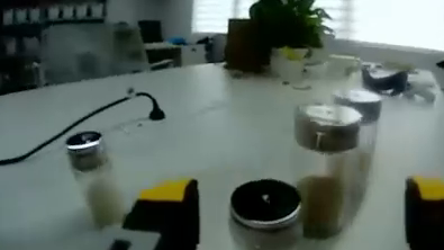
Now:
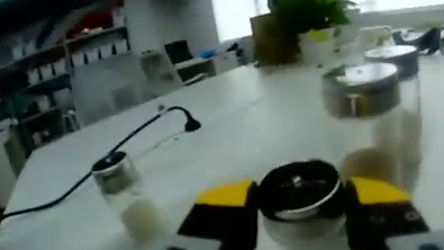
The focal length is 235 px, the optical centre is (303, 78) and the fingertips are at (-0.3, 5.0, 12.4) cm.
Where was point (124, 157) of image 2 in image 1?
[98, 139]
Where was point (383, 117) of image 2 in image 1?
[341, 154]
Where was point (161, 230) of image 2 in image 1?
[120, 214]
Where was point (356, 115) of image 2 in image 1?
[319, 149]
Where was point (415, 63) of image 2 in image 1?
[378, 110]
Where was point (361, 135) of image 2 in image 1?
[318, 165]
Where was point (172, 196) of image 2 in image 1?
[132, 183]
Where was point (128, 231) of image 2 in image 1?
[90, 209]
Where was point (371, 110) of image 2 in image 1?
[332, 147]
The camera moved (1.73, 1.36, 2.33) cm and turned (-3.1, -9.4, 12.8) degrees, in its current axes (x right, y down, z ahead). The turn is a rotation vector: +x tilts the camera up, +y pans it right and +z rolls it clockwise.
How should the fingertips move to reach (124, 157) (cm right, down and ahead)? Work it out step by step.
Same point in image 1: (98, 139)
Lens distortion: too large to triangulate
Depth ≈ 15.7 cm
Right of the camera ≈ -16.1 cm
Down from the camera ≈ 7.2 cm
From the fingertips = (right, down, depth) - fingertips = (-16.1, 7.2, 15.7) - (-0.3, 5.0, 12.4) = (-15.8, 2.2, 3.3) cm
Would the fingertips close on that exact spot? no
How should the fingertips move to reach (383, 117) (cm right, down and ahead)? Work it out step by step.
Same point in image 1: (341, 154)
Lens distortion: small
With the camera's turn undone = (341, 154) rotated by (3.1, 9.4, -12.8) degrees = (396, 129)
Parallax in x = 396 - 383 = 13 px
Pixels from centre = 396 - 303 = 93 px
Depth = (focal length · move right - pixels from centre · move ahead) / parallax = (235 · 1.73 - 93 · 2.33) / 13 = (406.55 - 216.69) / 13 = 189.86 / 13 = 14.6 cm
Right of the camera ≈ 5.3 cm
Down from the camera ≈ 2.6 cm
From the fingertips = (right, down, depth) - fingertips = (5.3, 2.6, 14.6) - (-0.3, 5.0, 12.4) = (5.6, -2.4, 2.2) cm
Would the fingertips close on that exact spot? no
